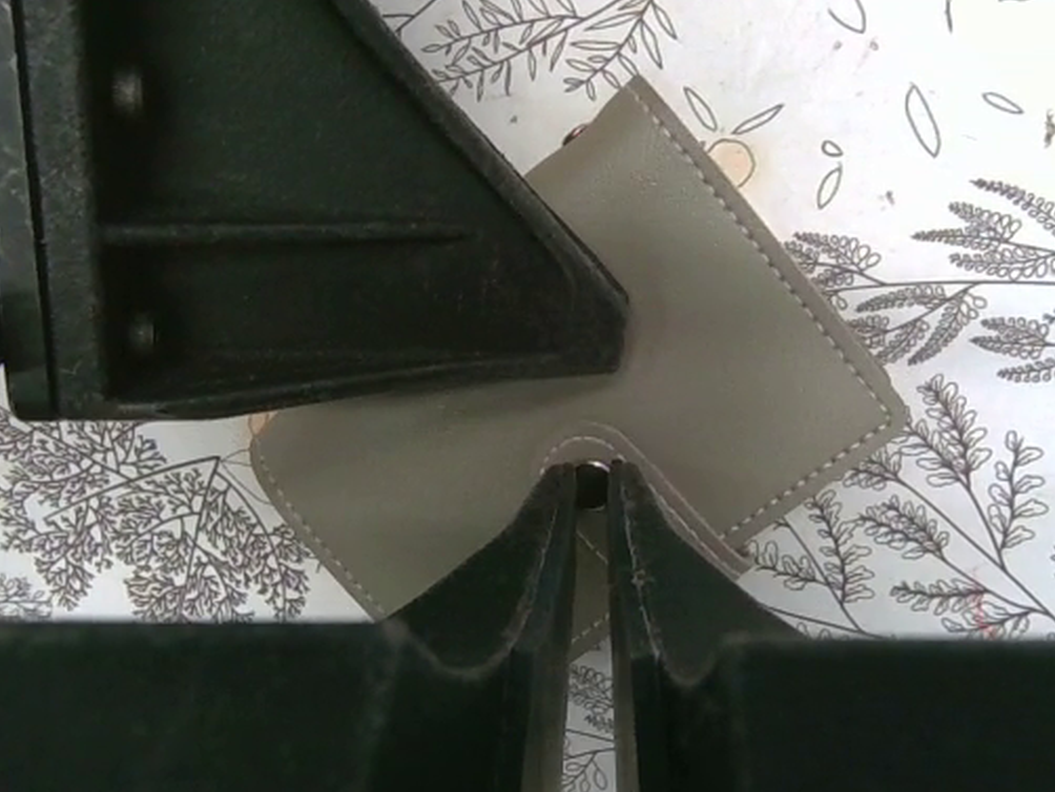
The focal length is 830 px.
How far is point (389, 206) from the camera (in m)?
0.115
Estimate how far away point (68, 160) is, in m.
0.088
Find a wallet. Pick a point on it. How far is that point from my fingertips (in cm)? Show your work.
Where the fingertips would meet: at (589, 490), depth ≈ 14.9 cm
Wallet: at (745, 398), depth ≈ 15.3 cm
Ahead = object depth − fingertip depth = 15.3 − 14.9 = 0.4 cm
Right of the fingertips ≈ 2.9 cm
Down from the fingertips ≈ -1.6 cm
Distance = √(ahead² + right² + down²) = √(0.4² + 2.9² + (-1.6)²) = 3.3 cm
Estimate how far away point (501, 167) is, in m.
0.120
